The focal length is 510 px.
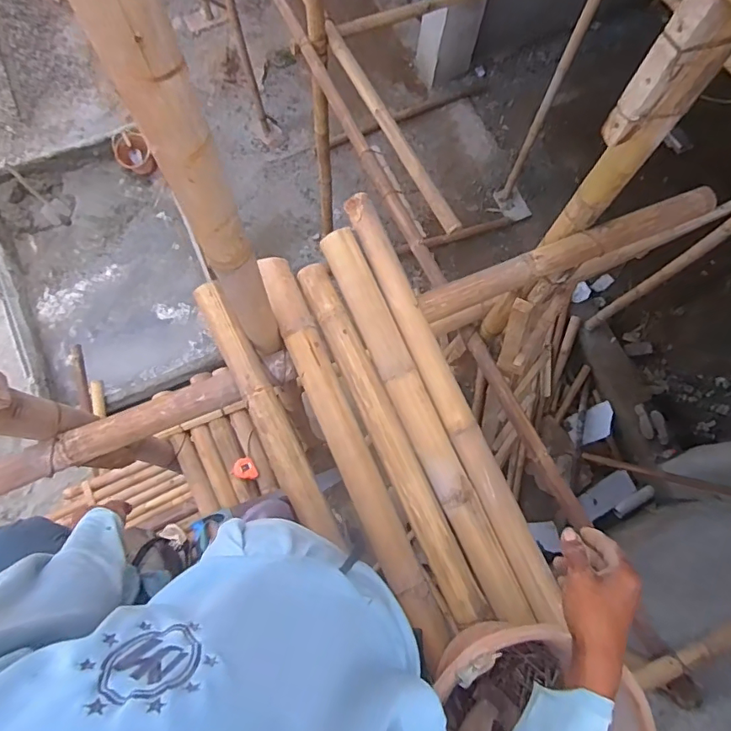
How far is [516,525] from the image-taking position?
2.765ft

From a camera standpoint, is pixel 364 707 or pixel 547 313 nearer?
pixel 364 707

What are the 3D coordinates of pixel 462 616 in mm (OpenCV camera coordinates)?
(155, 400, 800)

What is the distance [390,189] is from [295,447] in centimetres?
128.8

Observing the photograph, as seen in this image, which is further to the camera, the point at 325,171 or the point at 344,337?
the point at 325,171

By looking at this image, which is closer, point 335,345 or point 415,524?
point 415,524

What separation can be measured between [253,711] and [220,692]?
0.063ft

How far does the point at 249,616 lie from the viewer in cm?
32.7

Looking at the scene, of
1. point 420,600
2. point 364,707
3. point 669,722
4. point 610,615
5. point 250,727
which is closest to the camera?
point 250,727

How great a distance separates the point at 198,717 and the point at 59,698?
0.059 metres

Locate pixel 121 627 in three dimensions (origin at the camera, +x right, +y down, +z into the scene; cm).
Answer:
(-12.9, 13.9, 26.5)

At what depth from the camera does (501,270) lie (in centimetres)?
100.3

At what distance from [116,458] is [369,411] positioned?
65.2 centimetres

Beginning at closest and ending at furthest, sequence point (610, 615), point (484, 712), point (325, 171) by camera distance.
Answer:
point (610, 615), point (484, 712), point (325, 171)

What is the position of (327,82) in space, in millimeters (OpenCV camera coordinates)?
(-150, -1123, 2038)

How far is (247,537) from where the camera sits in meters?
0.573

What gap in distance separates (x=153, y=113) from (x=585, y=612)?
0.576 meters

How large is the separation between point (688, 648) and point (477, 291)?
4.306 feet

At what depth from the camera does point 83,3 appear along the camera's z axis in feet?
1.040

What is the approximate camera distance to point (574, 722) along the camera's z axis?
43.3 cm

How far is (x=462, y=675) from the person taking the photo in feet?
1.977

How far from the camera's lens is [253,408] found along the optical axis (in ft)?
2.906

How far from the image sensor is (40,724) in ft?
0.666
